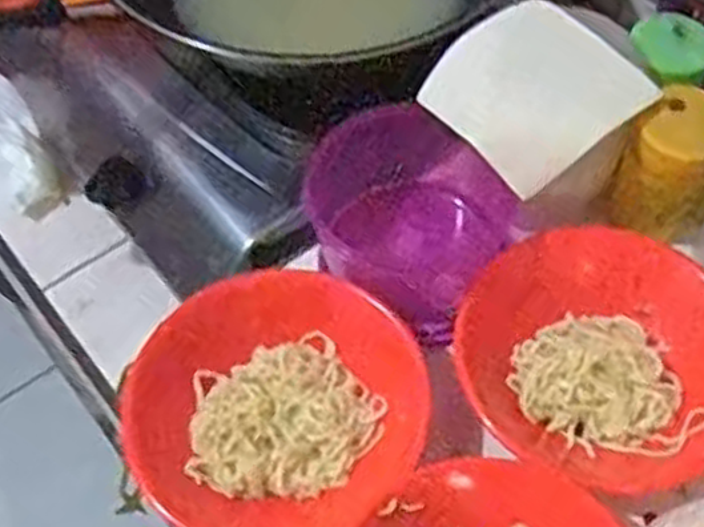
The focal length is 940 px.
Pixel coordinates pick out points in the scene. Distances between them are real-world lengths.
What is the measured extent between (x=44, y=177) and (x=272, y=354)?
415 millimetres

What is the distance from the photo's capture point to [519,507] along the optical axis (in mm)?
442

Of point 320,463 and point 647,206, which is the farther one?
point 647,206

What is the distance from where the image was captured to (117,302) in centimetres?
79.9

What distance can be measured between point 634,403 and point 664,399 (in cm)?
1.7

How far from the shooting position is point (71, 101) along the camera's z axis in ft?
2.687

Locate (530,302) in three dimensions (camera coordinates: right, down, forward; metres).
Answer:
(0.101, 0.022, 0.528)

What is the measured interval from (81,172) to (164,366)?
38.5cm

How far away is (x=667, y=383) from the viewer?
0.482 m

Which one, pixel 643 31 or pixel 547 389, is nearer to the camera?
pixel 547 389

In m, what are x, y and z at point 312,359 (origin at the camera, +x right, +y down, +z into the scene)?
(-0.021, 0.051, 0.501)

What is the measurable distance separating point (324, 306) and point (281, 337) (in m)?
0.028

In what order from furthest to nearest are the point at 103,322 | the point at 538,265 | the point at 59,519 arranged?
the point at 59,519, the point at 103,322, the point at 538,265

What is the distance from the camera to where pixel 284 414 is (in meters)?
0.484

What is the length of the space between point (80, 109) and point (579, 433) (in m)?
0.530

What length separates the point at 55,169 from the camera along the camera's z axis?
0.827 metres

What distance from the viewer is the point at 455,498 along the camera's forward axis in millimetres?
444

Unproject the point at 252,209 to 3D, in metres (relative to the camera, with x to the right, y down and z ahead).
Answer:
(-0.083, -0.045, 0.787)

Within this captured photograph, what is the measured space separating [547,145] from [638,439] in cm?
15.8

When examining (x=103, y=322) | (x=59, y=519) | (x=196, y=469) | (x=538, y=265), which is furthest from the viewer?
(x=59, y=519)

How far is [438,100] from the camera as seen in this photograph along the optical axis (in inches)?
20.45

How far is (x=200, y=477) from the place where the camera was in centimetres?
46.8
